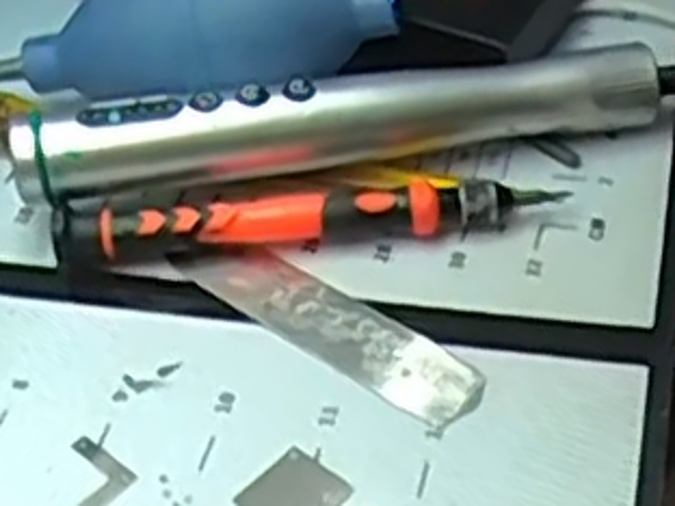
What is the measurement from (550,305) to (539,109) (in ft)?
0.193

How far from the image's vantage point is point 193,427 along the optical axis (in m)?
0.308

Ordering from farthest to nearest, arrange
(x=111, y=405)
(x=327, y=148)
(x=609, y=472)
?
1. (x=327, y=148)
2. (x=111, y=405)
3. (x=609, y=472)

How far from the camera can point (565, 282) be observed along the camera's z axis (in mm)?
329

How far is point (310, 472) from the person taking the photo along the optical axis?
0.295m

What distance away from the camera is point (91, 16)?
369 mm

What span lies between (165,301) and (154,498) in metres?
0.060

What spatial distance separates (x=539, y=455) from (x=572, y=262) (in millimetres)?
63

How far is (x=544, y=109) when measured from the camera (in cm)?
35.1

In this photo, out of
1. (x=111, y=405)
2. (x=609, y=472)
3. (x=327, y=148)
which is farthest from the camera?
(x=327, y=148)

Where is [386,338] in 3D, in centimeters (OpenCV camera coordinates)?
(1.2, 2.1, 32.0)

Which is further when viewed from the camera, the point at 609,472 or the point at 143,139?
the point at 143,139

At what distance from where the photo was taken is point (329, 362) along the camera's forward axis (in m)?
0.318

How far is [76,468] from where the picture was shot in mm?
303

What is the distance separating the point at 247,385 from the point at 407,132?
85 mm

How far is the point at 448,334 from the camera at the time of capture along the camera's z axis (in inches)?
12.62

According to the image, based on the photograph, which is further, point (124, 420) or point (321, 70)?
point (321, 70)

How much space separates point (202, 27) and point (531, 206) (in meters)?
0.097

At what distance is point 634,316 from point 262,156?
10.5 cm

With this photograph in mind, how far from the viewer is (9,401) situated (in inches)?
12.60

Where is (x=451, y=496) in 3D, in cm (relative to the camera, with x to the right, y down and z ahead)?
(2.5, 5.4, 28.6)

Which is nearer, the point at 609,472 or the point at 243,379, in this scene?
the point at 609,472

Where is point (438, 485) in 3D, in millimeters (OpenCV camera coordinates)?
(22, 52, 288)
